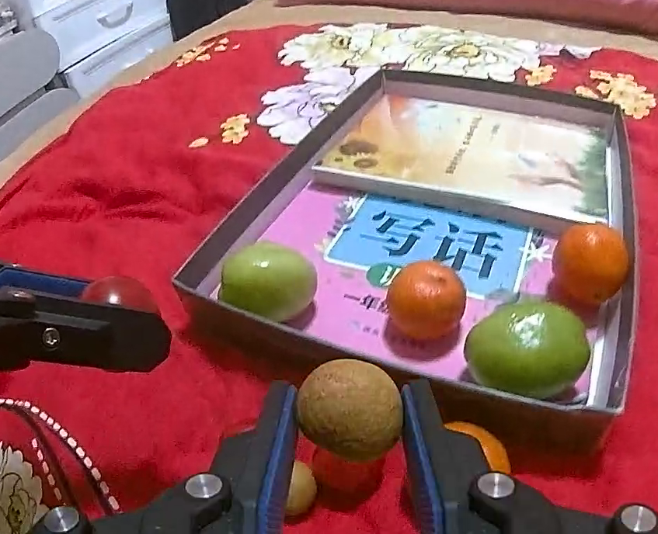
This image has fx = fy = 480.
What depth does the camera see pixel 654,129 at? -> 13.1 in.
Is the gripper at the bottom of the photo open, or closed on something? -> Closed on a round brown object
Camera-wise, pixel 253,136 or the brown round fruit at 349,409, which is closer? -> The brown round fruit at 349,409.
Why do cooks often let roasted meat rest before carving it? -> Resting helps the meat keep more of its juices when it is cut.
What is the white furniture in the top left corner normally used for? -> Storing things in drawers
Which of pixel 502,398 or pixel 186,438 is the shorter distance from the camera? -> Pixel 502,398.
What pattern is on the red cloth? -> The red cloth has large pale flowers and small orange-yellow flowers on it.
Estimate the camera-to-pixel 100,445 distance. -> 8.4 in.
